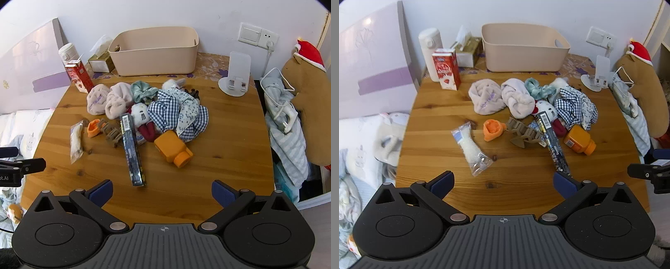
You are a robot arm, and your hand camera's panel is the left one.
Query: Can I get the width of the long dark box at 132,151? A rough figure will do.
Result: 26 mm
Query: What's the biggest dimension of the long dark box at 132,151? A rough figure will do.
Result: 155 mm
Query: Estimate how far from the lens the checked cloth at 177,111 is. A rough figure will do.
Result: 317 mm
